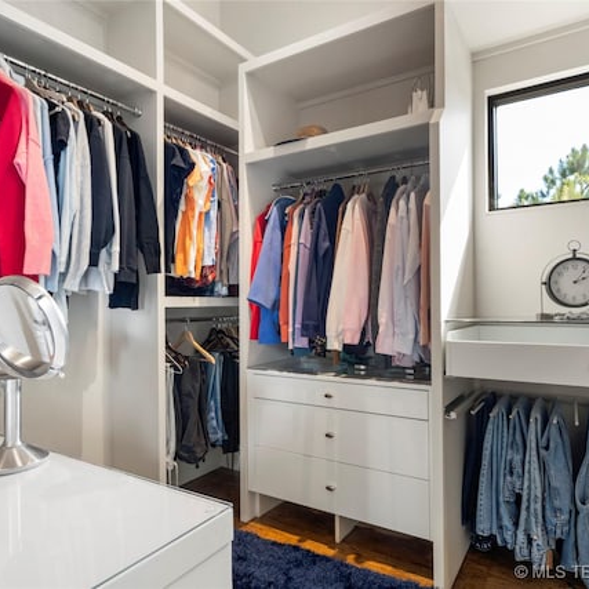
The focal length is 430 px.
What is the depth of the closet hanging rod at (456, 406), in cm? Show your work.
Opposite edges: (472, 390), (446, 419)
Physical span ≈ 15.9 cm
Span in pixels = √((472 - 446)² + (419 - 390)²) = 39 px
Distance = focal length · physical span / span in pixels = 430 · 15.9 / 39 = 175.3 cm
